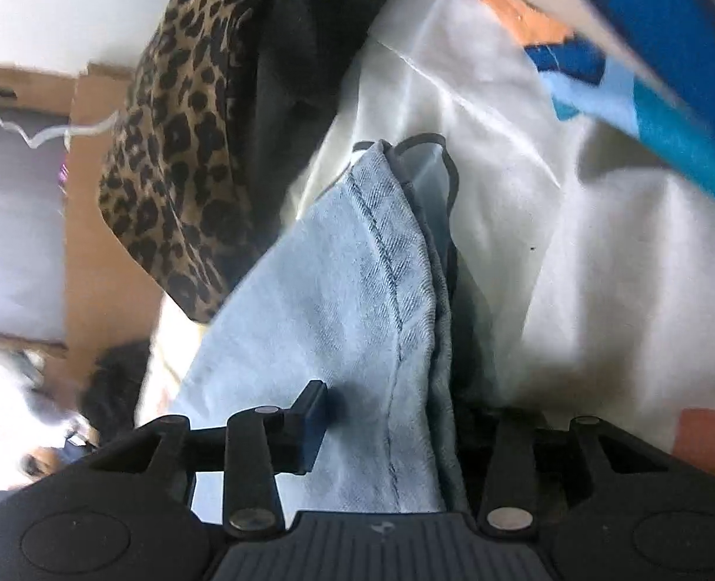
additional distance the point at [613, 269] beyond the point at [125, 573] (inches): 2
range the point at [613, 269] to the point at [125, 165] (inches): 12
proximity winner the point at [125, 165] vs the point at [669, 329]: point at [669, 329]
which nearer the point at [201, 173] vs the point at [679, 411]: point at [679, 411]
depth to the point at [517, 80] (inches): 5
